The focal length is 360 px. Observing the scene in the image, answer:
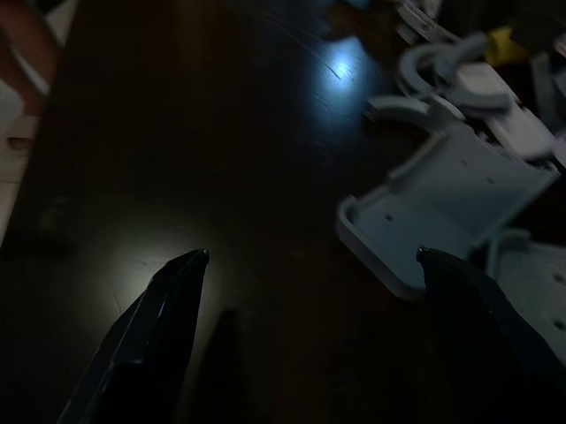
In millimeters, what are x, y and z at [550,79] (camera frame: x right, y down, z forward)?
(151, -71, 202)

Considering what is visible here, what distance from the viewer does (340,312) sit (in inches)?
4.87

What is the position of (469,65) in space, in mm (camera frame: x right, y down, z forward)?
(114, -86, 220)

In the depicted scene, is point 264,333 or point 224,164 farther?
point 224,164

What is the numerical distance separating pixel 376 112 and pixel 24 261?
0.173 metres

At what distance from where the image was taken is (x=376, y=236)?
13.9 cm

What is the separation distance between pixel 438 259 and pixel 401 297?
33mm

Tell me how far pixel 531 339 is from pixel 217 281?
0.094 meters

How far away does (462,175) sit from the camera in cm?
15.5

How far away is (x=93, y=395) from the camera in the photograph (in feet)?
0.191

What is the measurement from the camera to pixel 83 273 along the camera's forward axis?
4.98 inches

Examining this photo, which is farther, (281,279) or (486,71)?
(486,71)

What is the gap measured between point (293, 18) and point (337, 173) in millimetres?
174

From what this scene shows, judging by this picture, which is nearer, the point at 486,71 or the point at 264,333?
the point at 264,333

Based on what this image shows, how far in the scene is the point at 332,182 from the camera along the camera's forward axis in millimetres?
161

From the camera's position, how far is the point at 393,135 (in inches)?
7.40

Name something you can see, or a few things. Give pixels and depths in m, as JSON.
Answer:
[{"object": "flat grey plastic plate", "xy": [451, 204], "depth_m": 0.150}]

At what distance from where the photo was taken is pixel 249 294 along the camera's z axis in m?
0.126
